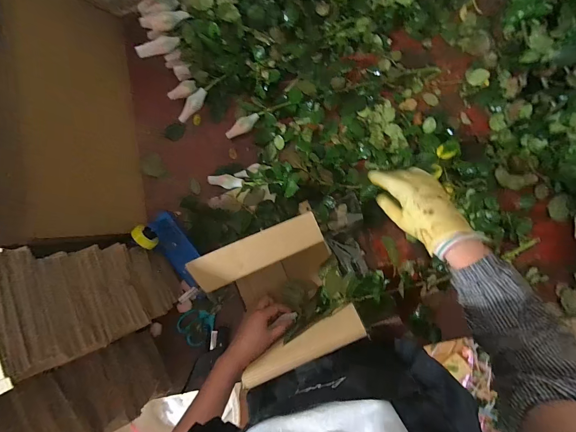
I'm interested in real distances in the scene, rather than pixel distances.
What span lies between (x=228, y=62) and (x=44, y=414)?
2.259 feet

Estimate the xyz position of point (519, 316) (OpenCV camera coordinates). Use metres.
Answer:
(0.278, 0.121, 0.337)

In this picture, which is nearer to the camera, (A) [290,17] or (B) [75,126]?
(A) [290,17]

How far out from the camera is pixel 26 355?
0.35 m

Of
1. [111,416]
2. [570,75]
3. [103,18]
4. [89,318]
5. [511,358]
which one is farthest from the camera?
[103,18]

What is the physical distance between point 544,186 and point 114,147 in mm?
1127

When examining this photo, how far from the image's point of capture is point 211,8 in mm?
593

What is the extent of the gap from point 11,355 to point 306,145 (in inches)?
22.20

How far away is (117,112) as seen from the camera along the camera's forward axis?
875 millimetres

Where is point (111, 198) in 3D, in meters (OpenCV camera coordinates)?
(-0.541, -0.056, 0.903)

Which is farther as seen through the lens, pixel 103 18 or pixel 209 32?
pixel 103 18

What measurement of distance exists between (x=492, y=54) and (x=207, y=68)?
64.4cm

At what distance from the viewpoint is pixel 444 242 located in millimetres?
372

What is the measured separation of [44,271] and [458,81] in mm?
850

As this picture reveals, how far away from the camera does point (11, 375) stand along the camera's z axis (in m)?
0.33

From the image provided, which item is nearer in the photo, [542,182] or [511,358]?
[511,358]

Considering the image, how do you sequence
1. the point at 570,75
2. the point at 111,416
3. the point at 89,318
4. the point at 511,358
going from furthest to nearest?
the point at 570,75, the point at 111,416, the point at 89,318, the point at 511,358

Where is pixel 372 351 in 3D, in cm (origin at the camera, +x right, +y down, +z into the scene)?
(14.5, 23.0, 48.9)

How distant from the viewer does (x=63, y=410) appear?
44.6 centimetres

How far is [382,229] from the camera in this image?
644 mm

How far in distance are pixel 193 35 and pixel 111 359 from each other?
662 millimetres

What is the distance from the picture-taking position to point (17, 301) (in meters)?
0.36

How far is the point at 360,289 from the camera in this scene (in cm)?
60.1
